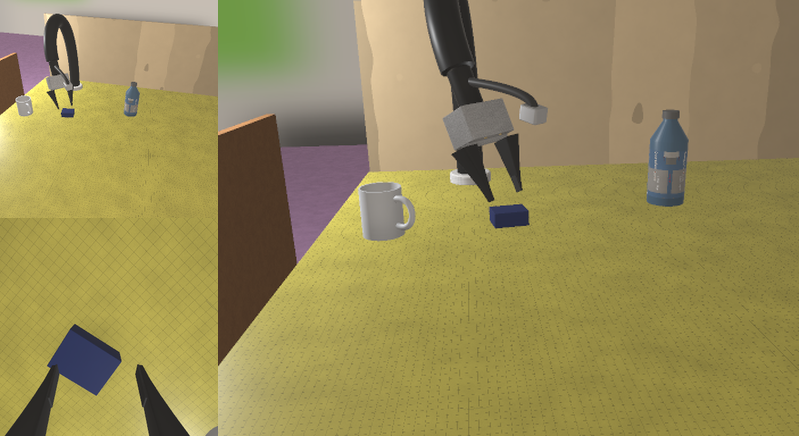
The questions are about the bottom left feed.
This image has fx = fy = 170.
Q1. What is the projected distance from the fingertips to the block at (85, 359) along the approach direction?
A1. ~23 millimeters

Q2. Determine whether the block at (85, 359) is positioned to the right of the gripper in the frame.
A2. No

